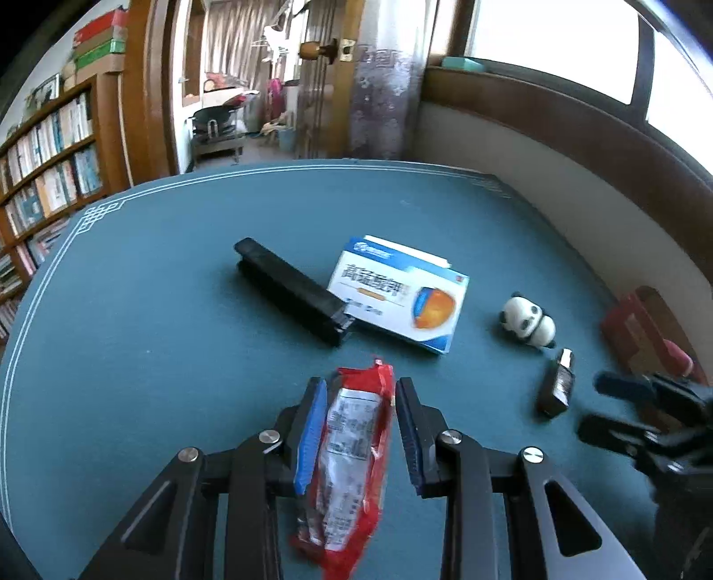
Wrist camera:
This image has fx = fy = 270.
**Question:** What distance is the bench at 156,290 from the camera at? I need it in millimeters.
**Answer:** 170 mm

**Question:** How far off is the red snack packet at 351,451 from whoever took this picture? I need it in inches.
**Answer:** 3.9 in

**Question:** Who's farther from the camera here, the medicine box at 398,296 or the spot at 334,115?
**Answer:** the spot at 334,115

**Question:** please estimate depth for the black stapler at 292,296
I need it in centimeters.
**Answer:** 16.2 cm

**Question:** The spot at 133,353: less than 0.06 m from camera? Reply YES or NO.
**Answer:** NO

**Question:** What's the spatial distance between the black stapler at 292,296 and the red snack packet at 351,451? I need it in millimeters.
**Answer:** 97 mm

